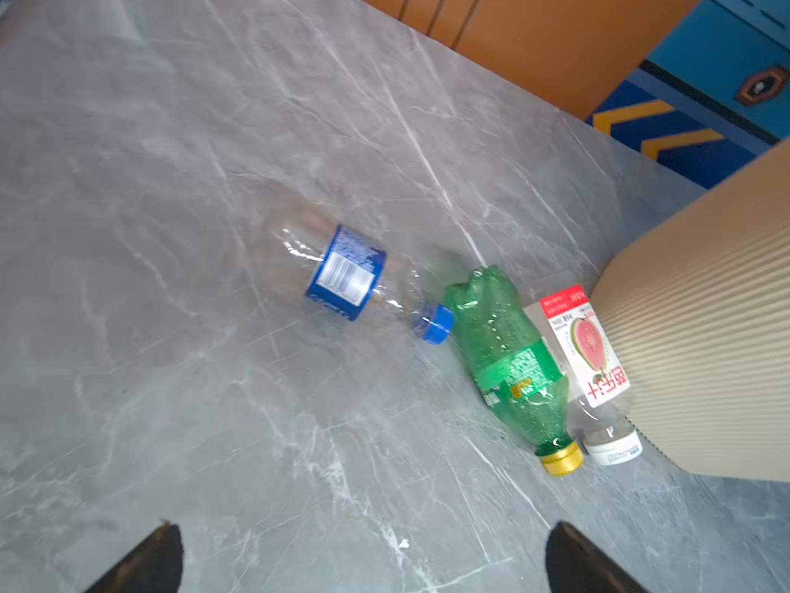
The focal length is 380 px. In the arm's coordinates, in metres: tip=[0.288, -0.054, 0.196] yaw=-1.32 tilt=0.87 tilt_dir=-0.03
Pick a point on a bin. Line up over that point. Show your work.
Bin: at (775, 291)
Spot straight below the gripper: (279, 508)
Error right in the image ≈ 0.281 m
Error up in the image ≈ 0.118 m
Image right, in the arm's axes = (cos(yaw), sin(yaw)) = (cos(-1.32), sin(-1.32)) = (0.248, -0.969)
Image up, in the arm's axes = (-sin(yaw), cos(yaw)) = (0.969, 0.248)
Move = error right × image right + error up × image up = 0.281 × (0.248, -0.969) + 0.118 × (0.969, 0.248) = (0.184, -0.243) m
Goal = tip + move = (0.288, -0.054) + (0.184, -0.243) = (0.472, -0.297) m
Length of the move = √(0.184² + (-0.243)²) = 0.305 m
Lined up before the move (within 0.02 m)? 0.305 ≥ 0.02, so no
